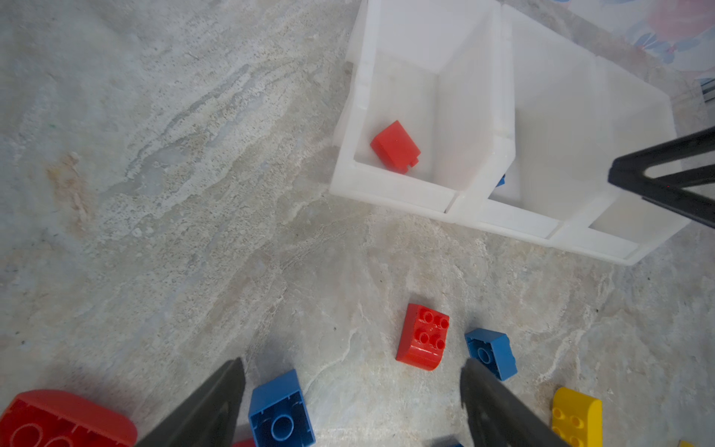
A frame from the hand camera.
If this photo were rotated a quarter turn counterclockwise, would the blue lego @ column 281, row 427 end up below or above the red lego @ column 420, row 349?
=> below
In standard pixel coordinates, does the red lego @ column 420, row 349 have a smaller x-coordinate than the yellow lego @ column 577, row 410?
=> yes
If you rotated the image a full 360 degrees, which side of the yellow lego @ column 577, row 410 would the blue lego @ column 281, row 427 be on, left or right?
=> left
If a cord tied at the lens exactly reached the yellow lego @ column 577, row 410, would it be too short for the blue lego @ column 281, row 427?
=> no
